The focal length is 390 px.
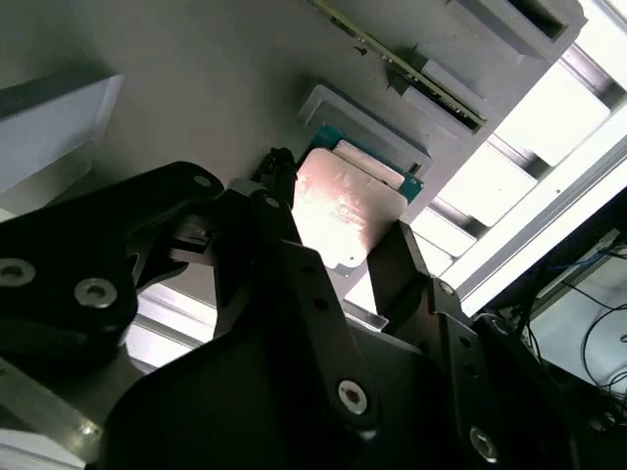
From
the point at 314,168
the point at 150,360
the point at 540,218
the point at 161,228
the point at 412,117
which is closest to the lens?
the point at 161,228

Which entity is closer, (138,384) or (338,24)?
(138,384)

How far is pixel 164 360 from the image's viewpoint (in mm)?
255

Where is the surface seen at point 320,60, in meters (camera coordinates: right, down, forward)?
(0.003, -0.067, 0.151)

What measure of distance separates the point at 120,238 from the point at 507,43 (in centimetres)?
14.8

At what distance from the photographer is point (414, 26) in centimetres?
14.4

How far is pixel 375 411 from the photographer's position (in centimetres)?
6.5

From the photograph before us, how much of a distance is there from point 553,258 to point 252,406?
1185mm

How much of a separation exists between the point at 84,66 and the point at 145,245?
0.10m

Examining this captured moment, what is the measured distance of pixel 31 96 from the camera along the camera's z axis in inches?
4.56

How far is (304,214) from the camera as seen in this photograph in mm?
148

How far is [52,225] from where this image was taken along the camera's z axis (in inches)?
2.92

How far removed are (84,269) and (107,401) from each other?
2.3 centimetres

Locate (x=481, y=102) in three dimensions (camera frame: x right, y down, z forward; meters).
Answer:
(0.061, -0.047, 0.139)

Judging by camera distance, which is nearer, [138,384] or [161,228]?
[138,384]

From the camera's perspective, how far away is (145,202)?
0.09 meters

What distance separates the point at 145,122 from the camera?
0.17 m

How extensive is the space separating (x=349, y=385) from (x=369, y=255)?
9.6 cm

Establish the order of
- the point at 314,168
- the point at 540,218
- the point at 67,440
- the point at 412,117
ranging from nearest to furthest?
the point at 67,440, the point at 314,168, the point at 412,117, the point at 540,218

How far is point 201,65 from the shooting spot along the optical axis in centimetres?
15.3

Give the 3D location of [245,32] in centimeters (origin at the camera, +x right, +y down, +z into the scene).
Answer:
(-2.5, -7.6, 14.7)

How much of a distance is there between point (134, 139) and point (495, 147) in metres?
0.16
